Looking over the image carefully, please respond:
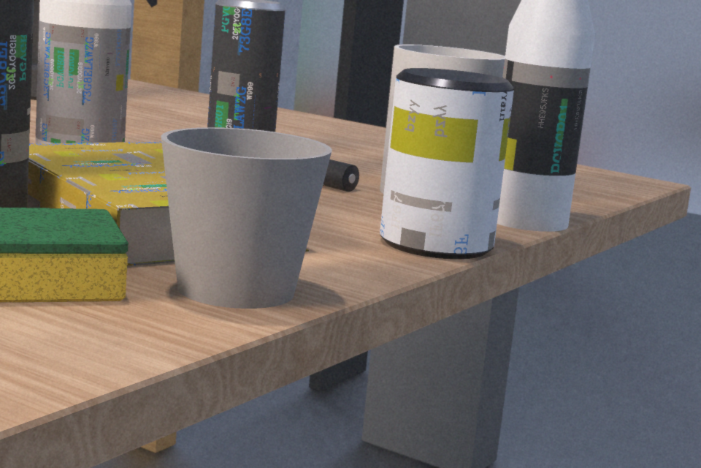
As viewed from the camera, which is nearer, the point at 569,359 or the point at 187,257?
the point at 187,257

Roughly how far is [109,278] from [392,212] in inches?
8.58

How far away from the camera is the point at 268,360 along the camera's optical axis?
0.578m

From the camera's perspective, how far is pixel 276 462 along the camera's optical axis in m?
2.374

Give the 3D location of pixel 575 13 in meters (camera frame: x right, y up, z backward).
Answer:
(0.153, 0.150, -0.825)

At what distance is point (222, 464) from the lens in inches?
92.16

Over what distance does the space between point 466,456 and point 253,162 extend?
1873 mm

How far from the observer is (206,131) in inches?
25.83

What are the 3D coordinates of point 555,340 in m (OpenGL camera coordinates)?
(0.558, -0.289, -3.305)

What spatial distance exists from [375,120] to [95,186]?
203.5 cm

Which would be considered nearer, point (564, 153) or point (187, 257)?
point (187, 257)

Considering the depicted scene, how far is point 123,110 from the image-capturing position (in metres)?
0.942

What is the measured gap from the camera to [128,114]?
3.901 feet

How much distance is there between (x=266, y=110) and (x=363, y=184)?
0.323 ft

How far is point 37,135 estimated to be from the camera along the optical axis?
3.067 ft

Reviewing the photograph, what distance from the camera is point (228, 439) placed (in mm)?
2458

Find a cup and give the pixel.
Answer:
[241,212]

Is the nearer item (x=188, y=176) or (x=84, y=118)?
(x=188, y=176)
